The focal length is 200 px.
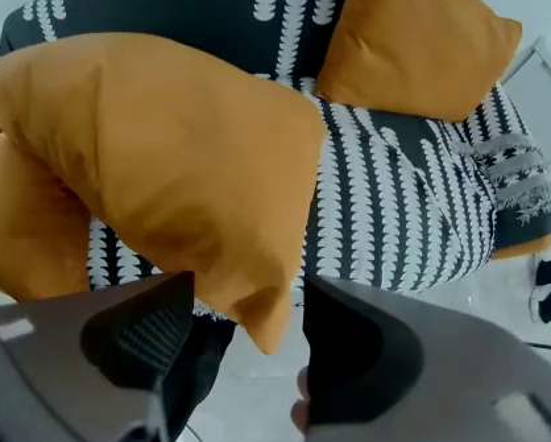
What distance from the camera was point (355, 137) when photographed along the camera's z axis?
0.388 metres

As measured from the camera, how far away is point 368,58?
299mm

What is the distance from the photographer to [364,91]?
1.241 ft

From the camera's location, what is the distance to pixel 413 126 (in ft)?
1.486

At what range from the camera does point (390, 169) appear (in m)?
0.393

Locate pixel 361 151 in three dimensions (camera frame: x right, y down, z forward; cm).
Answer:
(18.5, -14.0, 39.1)

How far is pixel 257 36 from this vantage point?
0.331m

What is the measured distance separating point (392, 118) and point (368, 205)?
0.275 meters

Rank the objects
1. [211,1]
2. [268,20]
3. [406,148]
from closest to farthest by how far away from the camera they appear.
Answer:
[211,1] → [268,20] → [406,148]

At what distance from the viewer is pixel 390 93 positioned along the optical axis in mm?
371

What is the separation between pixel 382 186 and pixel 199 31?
525mm

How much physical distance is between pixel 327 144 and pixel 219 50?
0.339 m

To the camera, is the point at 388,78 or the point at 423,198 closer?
the point at 388,78

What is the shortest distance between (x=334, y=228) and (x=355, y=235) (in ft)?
0.141

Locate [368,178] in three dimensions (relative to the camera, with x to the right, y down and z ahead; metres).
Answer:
(0.187, -0.079, 0.381)

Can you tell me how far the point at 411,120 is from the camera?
459mm

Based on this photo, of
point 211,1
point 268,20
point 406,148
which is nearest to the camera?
point 211,1

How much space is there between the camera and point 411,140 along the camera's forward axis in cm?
43.5

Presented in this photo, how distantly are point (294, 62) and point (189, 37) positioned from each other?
0.267m

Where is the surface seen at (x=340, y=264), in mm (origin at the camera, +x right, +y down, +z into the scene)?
(115, 78, 354)

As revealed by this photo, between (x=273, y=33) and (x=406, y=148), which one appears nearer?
(x=273, y=33)

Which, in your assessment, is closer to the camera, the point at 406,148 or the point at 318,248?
the point at 318,248

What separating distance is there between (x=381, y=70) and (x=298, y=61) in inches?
8.02
